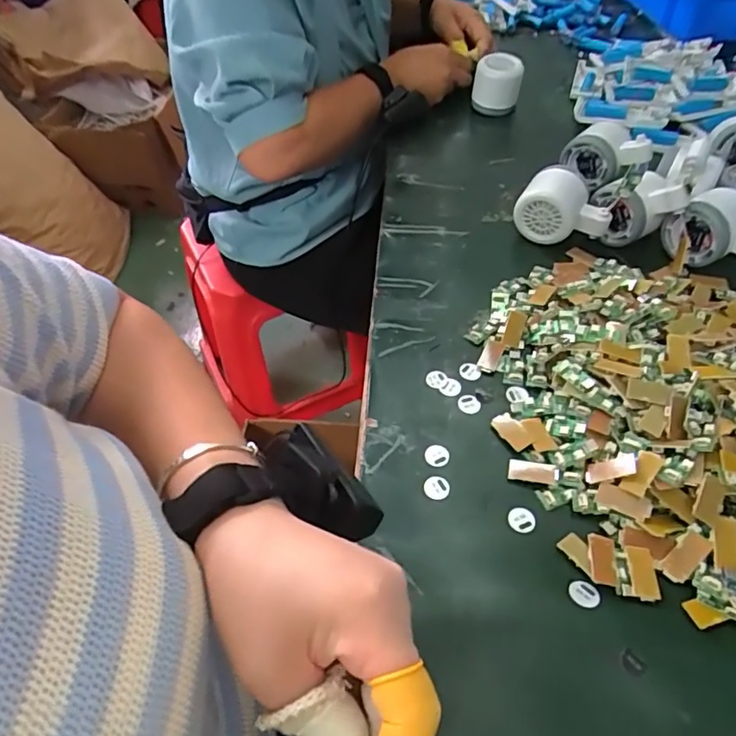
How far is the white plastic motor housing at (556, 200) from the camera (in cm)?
52.0
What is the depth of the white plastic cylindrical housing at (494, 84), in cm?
70.0
